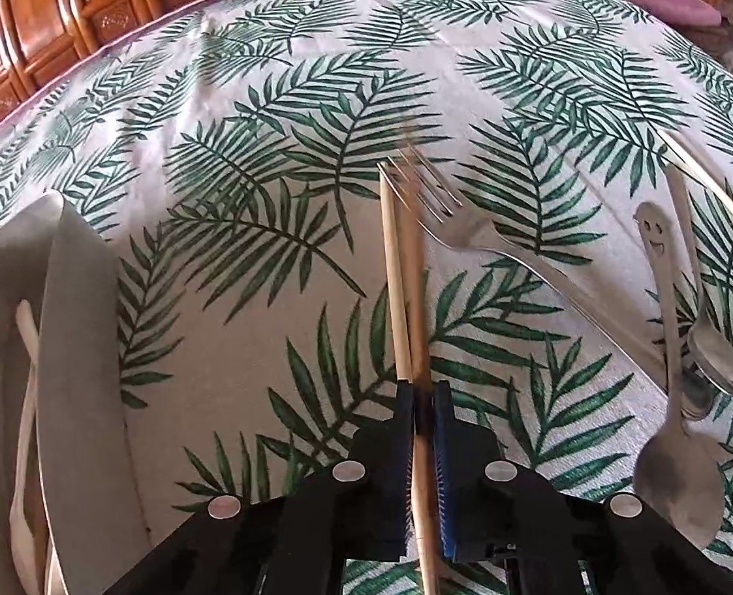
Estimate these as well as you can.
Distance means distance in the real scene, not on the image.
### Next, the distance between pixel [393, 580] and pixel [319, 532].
7.2 centimeters

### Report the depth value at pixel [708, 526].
9.2 centimeters

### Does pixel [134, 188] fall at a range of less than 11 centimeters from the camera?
nope

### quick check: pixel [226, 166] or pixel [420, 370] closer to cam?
pixel [420, 370]

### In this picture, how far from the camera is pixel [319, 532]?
6.3 centimeters

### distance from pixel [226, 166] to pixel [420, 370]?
16.3 centimeters

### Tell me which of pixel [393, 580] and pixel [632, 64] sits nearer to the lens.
pixel [393, 580]

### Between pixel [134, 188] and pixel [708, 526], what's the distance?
34.7 centimeters

